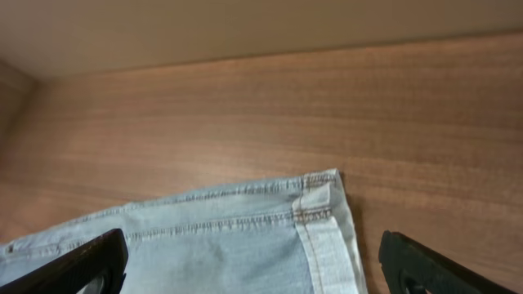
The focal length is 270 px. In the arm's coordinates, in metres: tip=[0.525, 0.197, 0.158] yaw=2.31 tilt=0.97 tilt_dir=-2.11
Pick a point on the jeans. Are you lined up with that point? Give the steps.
Jeans: at (253, 237)
Going straight down, the gripper lands at: (333, 267)
Error right in the picture ≈ -0.077 m
Error up in the picture ≈ 0.030 m
Picture right, in the arm's axes = (cos(yaw), sin(yaw)) = (cos(2.31), sin(2.31)) = (-0.674, 0.739)
Picture up, in the arm's axes = (-sin(yaw), cos(yaw)) = (-0.739, -0.674)
Move = error right × picture right + error up × picture up = -0.077 × (-0.674, 0.739) + 0.030 × (-0.739, -0.674) = (0.030, -0.077) m
Target = tip + move = (0.525, 0.197) + (0.030, -0.077) = (0.555, 0.120) m
Length of the move = √(0.030² + (-0.077)²) = 0.083 m
Lined up (within 0.02 m)? 0.083 ≥ 0.02, so no
